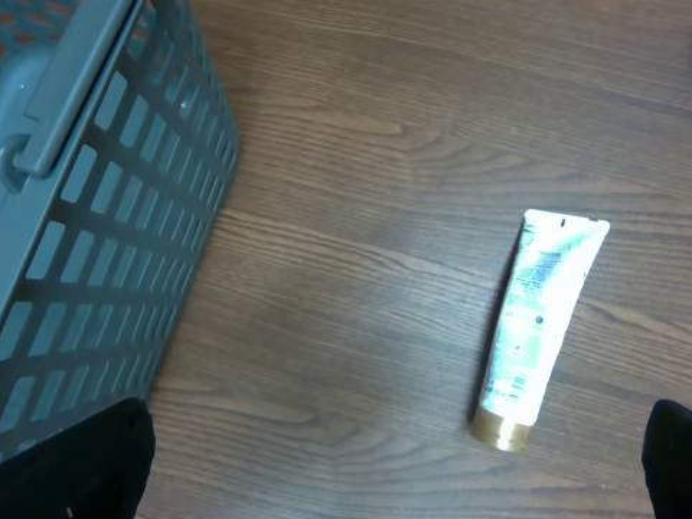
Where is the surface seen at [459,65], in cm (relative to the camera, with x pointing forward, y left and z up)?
(46.3, -11.5, 19.6)

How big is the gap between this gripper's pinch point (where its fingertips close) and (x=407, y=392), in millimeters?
342

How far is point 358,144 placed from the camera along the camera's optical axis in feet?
1.507

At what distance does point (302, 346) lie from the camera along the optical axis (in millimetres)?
436

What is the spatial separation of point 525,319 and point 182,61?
1.040 ft

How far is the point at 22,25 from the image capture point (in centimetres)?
44.8

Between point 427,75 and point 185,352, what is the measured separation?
0.354 metres

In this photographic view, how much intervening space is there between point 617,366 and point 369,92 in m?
0.354

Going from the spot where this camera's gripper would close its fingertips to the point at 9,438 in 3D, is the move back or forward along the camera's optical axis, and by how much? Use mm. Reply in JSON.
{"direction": "forward", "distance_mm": 146}

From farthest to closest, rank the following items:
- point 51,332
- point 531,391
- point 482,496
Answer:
point 482,496 → point 531,391 → point 51,332

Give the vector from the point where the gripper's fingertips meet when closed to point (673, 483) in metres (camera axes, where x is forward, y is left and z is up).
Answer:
(-0.021, -0.047, -0.004)

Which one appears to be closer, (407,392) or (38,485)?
(38,485)

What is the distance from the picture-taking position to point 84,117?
0.201 meters

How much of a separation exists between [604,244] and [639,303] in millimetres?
64

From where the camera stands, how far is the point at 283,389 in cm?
43.3

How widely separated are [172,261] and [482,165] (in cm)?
29.1

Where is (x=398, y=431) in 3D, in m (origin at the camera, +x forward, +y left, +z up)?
(0.418, -0.048, -0.155)

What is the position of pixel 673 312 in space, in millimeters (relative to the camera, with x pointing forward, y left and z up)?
(412, -311, -50)

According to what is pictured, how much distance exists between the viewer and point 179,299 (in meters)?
0.422

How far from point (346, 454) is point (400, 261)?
181 mm

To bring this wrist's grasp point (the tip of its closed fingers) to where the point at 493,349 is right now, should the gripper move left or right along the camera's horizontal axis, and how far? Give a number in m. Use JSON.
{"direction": "right", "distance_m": 0.120}

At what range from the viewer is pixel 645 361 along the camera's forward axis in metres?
0.408

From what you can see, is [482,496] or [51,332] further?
[482,496]

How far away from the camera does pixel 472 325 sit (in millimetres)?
426

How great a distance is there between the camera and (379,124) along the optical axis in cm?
46.1

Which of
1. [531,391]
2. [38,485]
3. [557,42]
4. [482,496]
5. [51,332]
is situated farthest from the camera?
[557,42]

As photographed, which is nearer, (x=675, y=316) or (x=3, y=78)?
(x=675, y=316)
